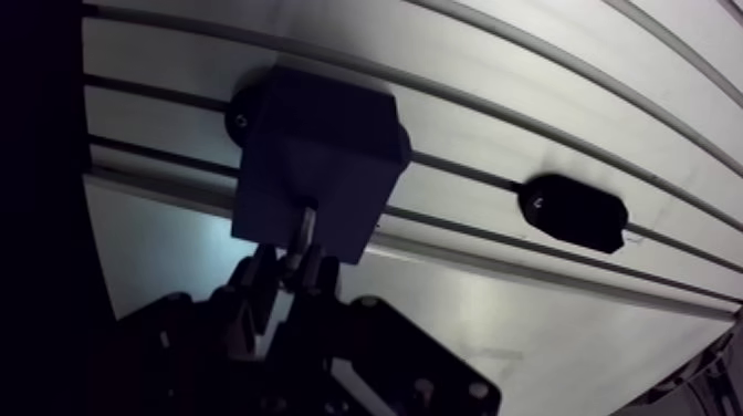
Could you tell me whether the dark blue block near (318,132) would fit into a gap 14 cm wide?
yes

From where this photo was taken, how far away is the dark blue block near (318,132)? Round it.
8 in

